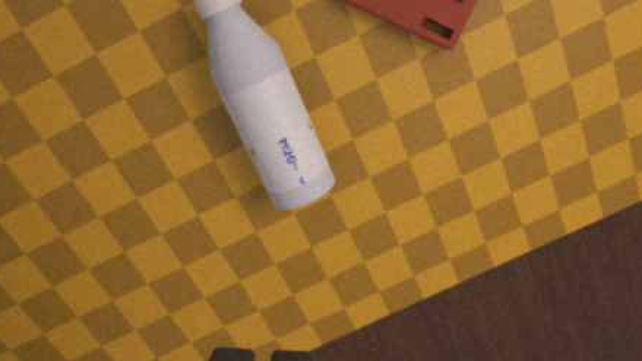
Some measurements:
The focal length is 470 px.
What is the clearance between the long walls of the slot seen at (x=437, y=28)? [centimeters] 0.8 cm
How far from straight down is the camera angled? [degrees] 19 degrees
